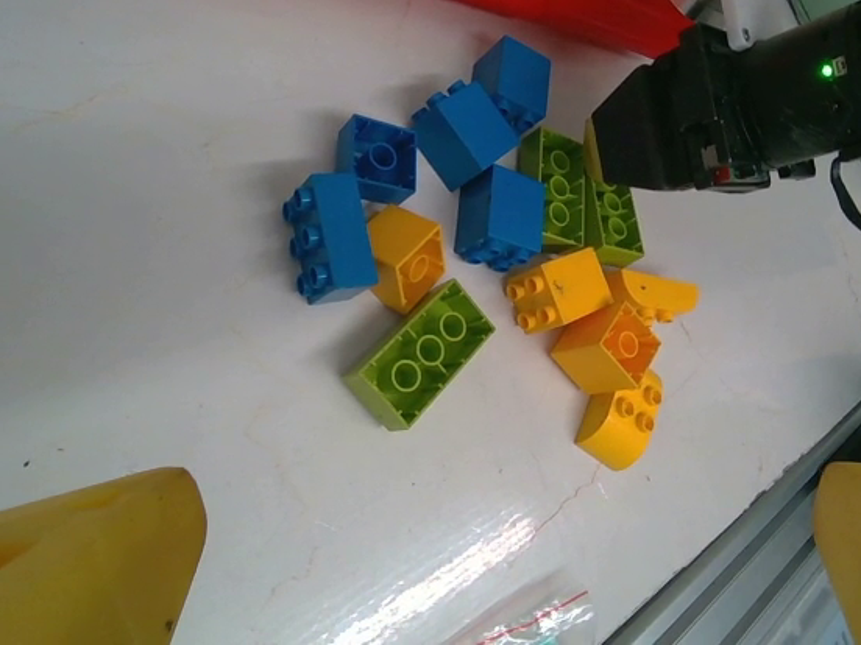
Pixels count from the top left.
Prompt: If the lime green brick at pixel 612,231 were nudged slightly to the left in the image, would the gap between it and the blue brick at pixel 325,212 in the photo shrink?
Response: yes

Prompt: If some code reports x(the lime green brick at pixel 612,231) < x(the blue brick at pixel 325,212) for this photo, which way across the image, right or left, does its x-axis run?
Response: left

